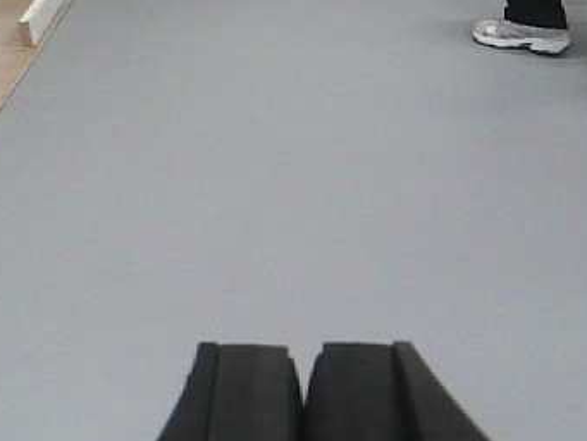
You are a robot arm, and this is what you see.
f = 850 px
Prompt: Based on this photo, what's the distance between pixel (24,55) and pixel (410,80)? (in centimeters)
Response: approx. 109.0cm

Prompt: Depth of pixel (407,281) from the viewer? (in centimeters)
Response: approx. 161.2cm

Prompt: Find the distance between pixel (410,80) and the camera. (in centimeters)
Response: approx. 237.1cm

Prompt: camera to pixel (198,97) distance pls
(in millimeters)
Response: approx. 2258mm

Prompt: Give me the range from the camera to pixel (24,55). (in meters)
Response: approx. 2.406m

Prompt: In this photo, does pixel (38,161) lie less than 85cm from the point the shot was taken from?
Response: nope

